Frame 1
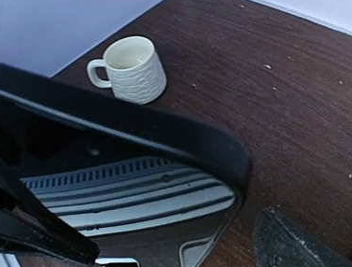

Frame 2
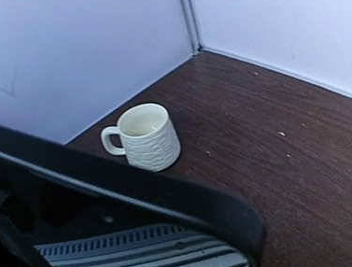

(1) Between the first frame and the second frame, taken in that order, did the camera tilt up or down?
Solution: up
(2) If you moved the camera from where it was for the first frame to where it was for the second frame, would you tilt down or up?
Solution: up
